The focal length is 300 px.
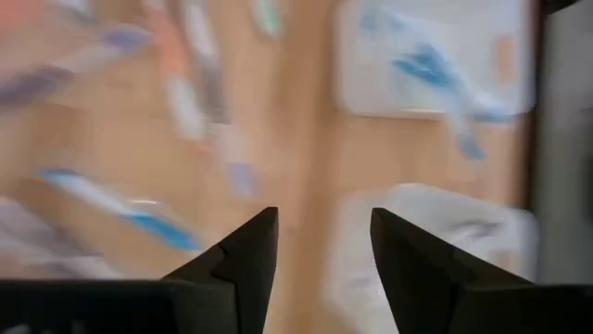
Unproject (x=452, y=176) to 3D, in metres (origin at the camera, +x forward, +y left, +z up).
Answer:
(0.391, -0.203, -0.011)

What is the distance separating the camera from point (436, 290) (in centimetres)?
6.5

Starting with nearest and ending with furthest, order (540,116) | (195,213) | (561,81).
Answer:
1. (195,213)
2. (540,116)
3. (561,81)

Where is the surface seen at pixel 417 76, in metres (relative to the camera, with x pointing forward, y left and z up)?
(0.328, -0.132, 0.100)

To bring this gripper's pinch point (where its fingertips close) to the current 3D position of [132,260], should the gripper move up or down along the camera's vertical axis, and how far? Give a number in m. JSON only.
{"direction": "down", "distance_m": 0.053}

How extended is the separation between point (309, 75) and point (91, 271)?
0.252 meters

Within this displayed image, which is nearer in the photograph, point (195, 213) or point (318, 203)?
point (195, 213)

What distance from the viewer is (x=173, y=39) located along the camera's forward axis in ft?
0.822

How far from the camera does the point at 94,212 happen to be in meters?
0.224

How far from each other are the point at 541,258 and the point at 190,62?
573mm

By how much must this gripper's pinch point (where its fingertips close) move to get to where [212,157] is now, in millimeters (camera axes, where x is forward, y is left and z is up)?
(154, 84, 28)

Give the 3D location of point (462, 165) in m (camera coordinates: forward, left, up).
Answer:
(0.400, -0.221, 0.003)

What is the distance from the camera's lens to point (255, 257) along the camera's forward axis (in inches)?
2.86

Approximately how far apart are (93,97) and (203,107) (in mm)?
81

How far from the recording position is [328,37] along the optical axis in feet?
1.038

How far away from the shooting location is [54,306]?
3.6cm

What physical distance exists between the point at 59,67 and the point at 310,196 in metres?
0.229

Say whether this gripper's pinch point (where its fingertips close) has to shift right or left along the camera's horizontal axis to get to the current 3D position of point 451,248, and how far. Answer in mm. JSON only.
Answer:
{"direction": "right", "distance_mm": 28}

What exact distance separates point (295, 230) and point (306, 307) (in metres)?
0.078

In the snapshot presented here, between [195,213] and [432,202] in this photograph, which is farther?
[432,202]

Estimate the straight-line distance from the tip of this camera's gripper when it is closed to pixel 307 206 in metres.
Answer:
0.194

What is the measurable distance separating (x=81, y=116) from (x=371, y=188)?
0.275 m

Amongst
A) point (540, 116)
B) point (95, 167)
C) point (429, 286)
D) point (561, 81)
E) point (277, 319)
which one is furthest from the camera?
point (561, 81)

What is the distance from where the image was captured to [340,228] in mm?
317

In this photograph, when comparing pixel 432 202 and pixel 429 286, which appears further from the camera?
pixel 432 202

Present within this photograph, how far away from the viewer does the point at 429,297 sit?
0.068m

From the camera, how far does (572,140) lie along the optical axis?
516mm
